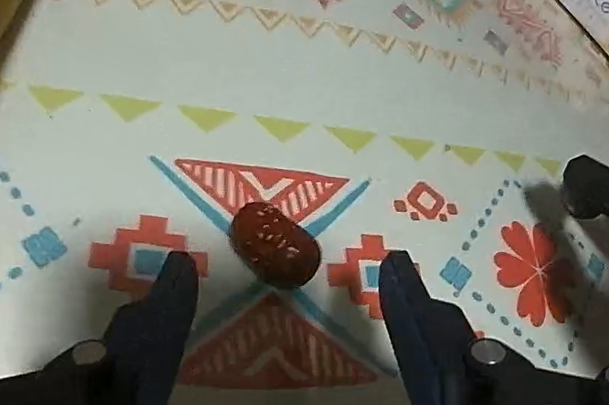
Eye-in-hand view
Query: What's the z-distance of the red date from the camera?
Result: 6 in.
